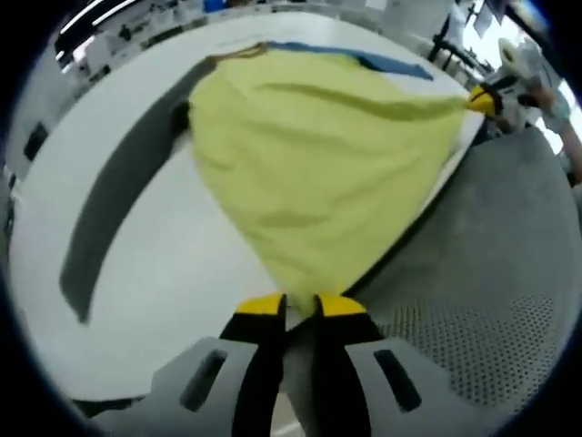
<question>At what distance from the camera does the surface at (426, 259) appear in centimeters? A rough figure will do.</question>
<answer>14cm.</answer>
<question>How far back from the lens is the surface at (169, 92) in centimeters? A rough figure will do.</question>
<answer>22cm.</answer>
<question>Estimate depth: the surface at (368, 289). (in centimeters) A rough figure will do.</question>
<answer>13cm.</answer>
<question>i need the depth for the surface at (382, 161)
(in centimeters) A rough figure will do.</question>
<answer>18cm.</answer>
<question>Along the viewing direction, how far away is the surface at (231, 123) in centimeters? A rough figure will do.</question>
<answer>19cm.</answer>
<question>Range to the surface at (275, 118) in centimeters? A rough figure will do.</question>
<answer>19cm.</answer>
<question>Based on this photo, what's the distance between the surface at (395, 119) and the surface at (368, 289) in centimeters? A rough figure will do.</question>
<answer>21cm.</answer>
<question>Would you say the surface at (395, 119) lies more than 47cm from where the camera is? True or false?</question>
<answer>False.</answer>
